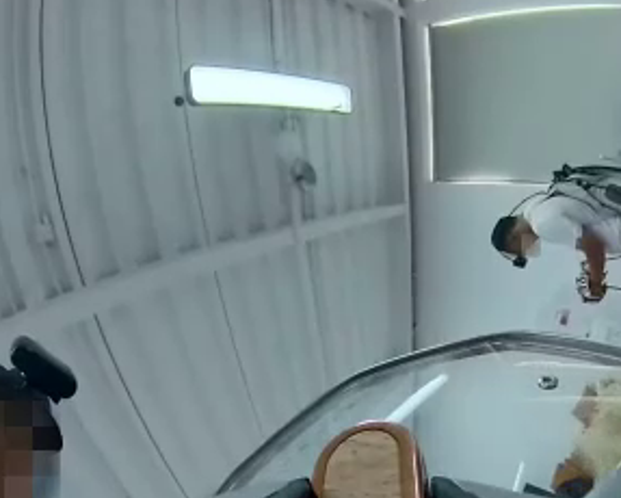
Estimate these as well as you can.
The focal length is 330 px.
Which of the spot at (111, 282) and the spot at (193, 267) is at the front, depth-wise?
spot at (111, 282)

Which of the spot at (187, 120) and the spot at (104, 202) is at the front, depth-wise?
spot at (104, 202)

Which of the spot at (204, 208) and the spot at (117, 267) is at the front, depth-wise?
spot at (117, 267)

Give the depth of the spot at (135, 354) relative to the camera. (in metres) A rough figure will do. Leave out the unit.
1.7

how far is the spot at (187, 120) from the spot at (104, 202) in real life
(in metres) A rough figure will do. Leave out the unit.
0.6

